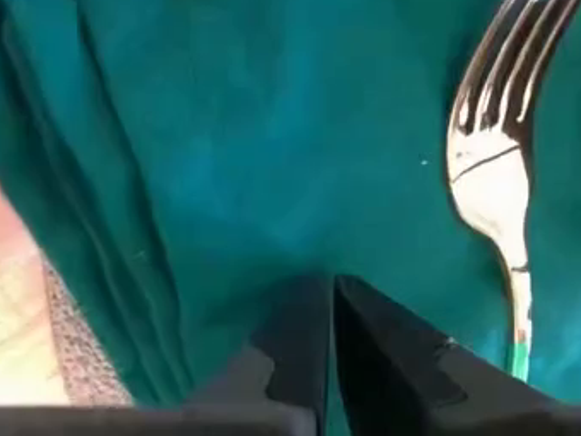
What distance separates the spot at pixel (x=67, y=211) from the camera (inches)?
~3.6 inches.
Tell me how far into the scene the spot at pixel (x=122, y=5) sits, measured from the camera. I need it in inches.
~3.3 inches.
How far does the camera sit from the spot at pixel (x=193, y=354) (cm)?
~10.2 centimetres.
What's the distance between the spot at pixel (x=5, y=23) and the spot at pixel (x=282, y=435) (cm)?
~7.5 centimetres.
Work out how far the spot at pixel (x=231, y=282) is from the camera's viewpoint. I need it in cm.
~10.2 centimetres.
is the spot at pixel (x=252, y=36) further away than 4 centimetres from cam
Yes.
